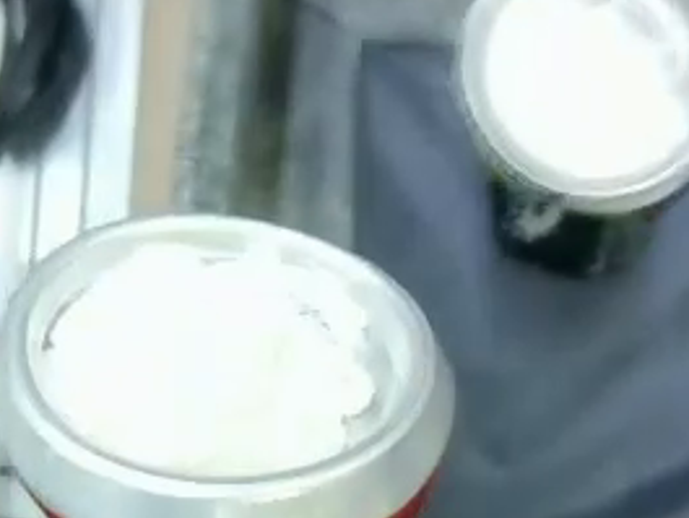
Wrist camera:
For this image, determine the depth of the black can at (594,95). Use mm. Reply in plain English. Looking through the camera, the black can at (594,95) is about 187 millimetres away.
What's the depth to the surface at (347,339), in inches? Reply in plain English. The distance between the lens and the surface at (347,339) is 4.1 inches.
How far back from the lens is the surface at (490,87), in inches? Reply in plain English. The surface at (490,87) has a depth from the camera of 7.6 inches.
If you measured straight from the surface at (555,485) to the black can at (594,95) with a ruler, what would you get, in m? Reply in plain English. The distance from the surface at (555,485) to the black can at (594,95) is 0.160 metres.
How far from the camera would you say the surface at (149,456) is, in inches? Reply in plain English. The surface at (149,456) appears at a camera distance of 3.6 inches.
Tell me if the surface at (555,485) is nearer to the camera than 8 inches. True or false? false
